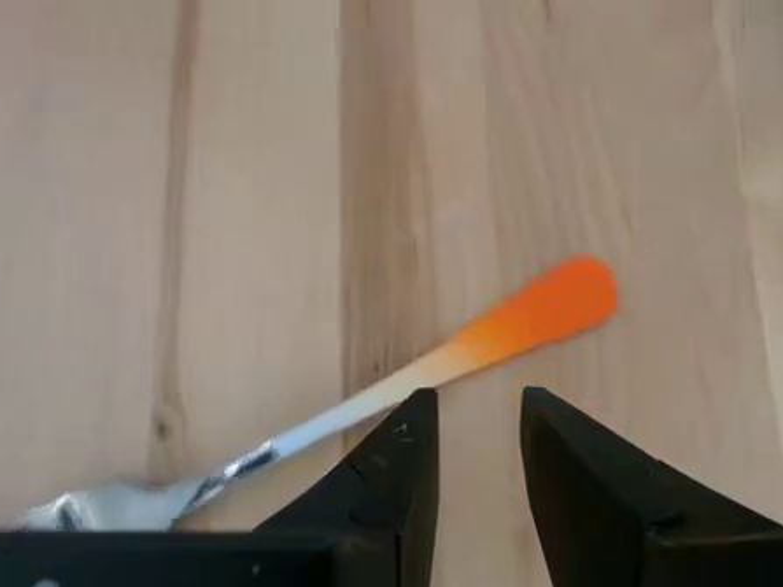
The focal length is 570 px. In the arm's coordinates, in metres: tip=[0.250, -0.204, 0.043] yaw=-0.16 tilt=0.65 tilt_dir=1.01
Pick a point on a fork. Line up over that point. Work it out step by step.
Fork: pixel (424, 370)
Spot straight below the gripper: (403, 435)
Error right in the image ≈ 0.005 m
Error up in the image ≈ 0.019 m
Image right, in the arm's axes = (cos(yaw), sin(yaw)) = (cos(-0.16), sin(-0.16)) = (0.987, -0.159)
Image up, in the arm's axes = (-sin(yaw), cos(yaw)) = (0.159, 0.987)
Move = error right × image right + error up × image up = 0.005 × (0.987, -0.159) + 0.019 × (0.159, 0.987) = (0.008, 0.018) m
Goal = tip + move = (0.250, -0.204) + (0.008, 0.018) = (0.258, -0.186) m
Length of the move = √(0.008² + 0.018²) = 0.01970 m
Already lined up (within 0.02 m)? 0.01970 < 0.02, so yes
